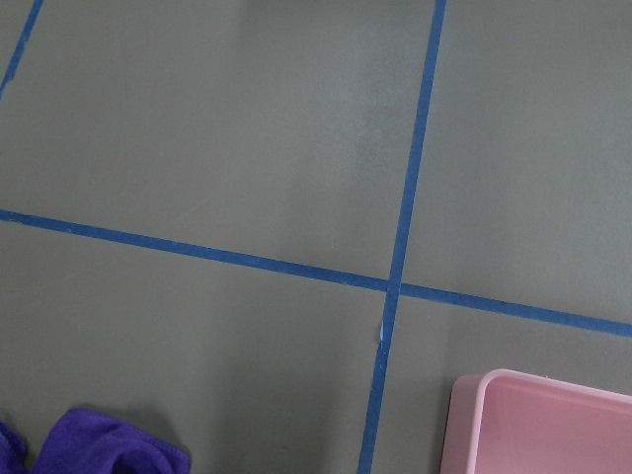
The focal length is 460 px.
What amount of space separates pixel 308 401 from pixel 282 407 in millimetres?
21

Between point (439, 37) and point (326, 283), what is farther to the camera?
point (439, 37)

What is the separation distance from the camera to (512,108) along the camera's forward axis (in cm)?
40.5

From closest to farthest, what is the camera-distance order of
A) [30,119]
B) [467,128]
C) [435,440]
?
[435,440], [467,128], [30,119]

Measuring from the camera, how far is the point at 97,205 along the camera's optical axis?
16.13 inches

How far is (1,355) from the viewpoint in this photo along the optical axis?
1.266ft

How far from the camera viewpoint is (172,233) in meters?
0.400

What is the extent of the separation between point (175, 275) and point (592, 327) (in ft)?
1.127

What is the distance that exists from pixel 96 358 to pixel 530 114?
16.88 inches

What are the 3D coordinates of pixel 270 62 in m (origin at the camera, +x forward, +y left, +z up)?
(0.430, 0.044, 0.163)

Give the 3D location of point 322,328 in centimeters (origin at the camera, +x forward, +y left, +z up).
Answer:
(37.4, -0.4, -7.6)

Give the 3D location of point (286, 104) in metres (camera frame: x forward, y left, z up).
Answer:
(0.420, 0.028, 0.121)

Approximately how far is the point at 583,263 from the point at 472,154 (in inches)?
4.98

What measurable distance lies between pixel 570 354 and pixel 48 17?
0.573 meters

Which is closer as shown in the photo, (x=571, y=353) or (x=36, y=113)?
(x=571, y=353)

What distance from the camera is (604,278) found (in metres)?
0.368

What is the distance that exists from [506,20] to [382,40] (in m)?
0.116

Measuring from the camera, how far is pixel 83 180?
0.416 m

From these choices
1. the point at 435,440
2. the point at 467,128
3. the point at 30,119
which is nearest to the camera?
the point at 435,440

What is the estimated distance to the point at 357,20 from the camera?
17.08 inches

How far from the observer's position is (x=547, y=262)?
0.374 meters

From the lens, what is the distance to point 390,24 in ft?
1.413
